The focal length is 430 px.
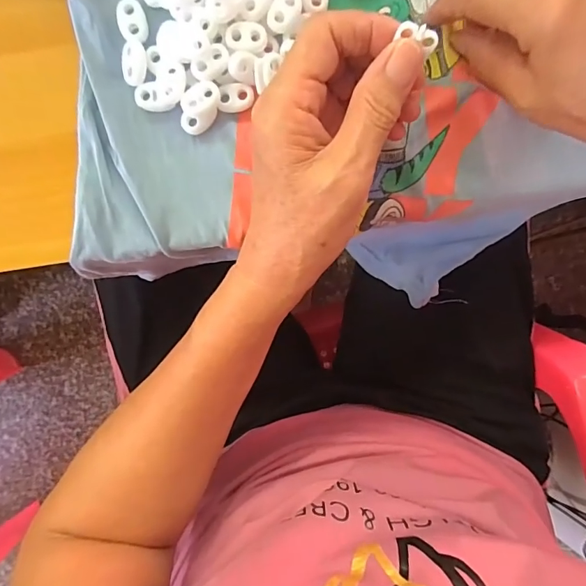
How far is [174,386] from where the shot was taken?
0.246m

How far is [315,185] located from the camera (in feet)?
0.627

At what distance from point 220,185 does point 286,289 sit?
3.22 inches

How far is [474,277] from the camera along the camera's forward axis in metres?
0.380

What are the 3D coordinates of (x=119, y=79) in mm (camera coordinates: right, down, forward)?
(-98, -121, 244)

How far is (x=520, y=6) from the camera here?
184mm

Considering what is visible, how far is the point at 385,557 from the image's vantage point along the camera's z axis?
21.3 cm

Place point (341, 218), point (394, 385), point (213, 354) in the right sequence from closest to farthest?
point (341, 218), point (213, 354), point (394, 385)

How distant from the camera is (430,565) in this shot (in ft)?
0.669

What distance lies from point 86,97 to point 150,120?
0.118 ft

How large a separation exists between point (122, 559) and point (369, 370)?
25.4cm

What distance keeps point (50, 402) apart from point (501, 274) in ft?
2.619

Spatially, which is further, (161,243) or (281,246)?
(161,243)

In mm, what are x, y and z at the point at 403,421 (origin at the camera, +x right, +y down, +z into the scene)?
(96, 111, 376)

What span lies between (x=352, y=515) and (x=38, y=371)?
75.4cm

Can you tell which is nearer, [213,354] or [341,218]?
[341,218]

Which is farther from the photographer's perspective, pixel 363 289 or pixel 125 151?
pixel 363 289

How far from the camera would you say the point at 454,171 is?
260mm

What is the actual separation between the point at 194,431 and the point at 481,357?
0.257m

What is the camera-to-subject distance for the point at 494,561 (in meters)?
0.207

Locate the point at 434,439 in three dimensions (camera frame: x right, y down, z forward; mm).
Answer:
(116, 120, 354)

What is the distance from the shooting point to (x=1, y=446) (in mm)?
815

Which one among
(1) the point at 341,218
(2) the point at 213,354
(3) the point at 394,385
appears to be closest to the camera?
(1) the point at 341,218
